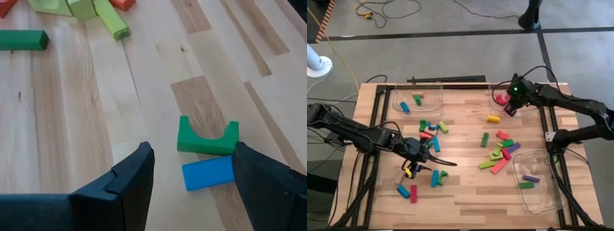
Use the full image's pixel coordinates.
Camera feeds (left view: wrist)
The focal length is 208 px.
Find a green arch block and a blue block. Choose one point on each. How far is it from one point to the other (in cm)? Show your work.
Green arch block: at (207, 145), depth: about 20.0 cm
Blue block: at (206, 173), depth: about 20.2 cm
Offset in the image plane: about 2.7 cm
Depth offset = 20.2 - 20.0 = 0.2 cm
Distance = sqrt(offset in the image plane^2 + depth offset^2) = sqrt(2.7^2 + 0.2^2) = 2.7 cm
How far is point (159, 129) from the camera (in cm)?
23.7
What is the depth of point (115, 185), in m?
0.063
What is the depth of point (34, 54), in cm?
27.9
